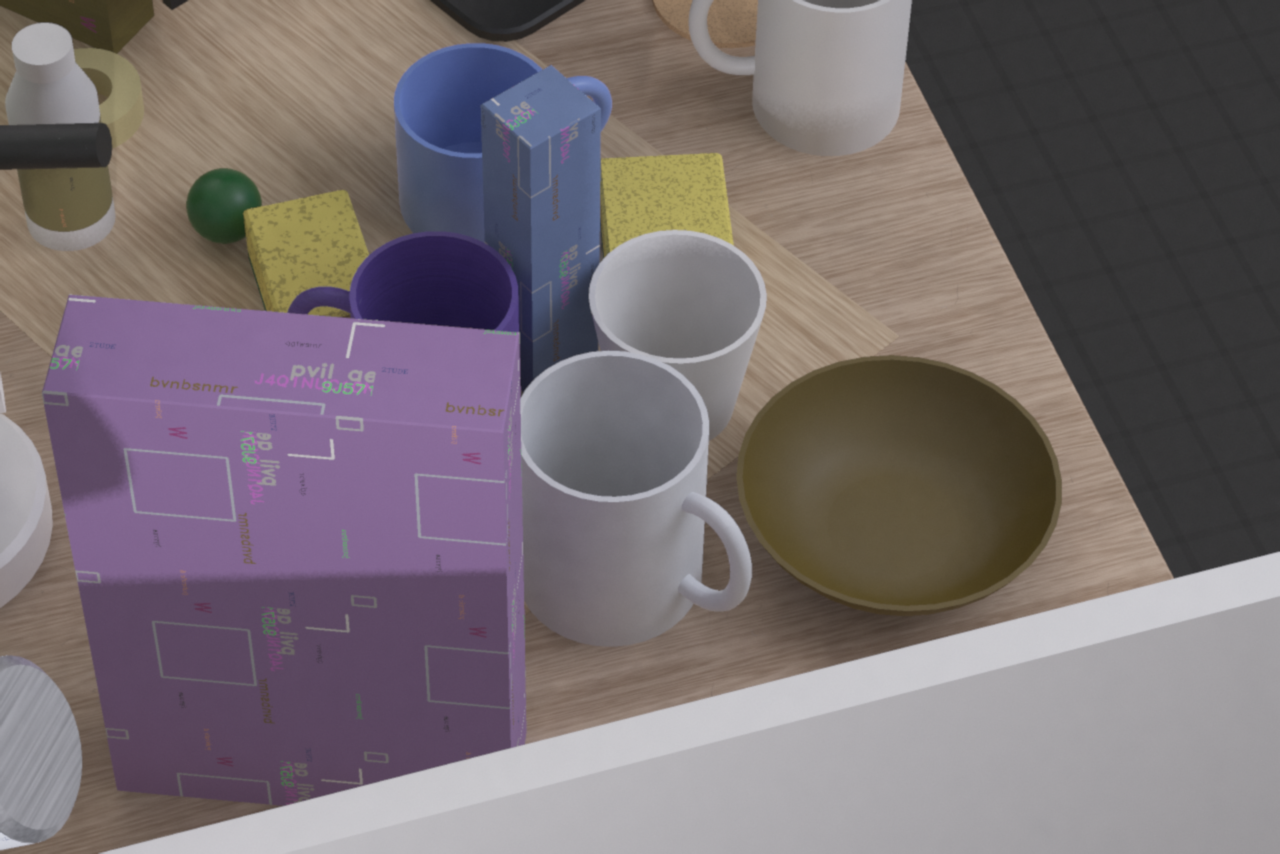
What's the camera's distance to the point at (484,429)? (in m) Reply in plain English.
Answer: The depth is 1.33 meters.
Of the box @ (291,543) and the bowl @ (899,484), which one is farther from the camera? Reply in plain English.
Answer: The bowl is the farther one.
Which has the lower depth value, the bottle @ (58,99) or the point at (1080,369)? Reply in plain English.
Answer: It's the bottle @ (58,99).
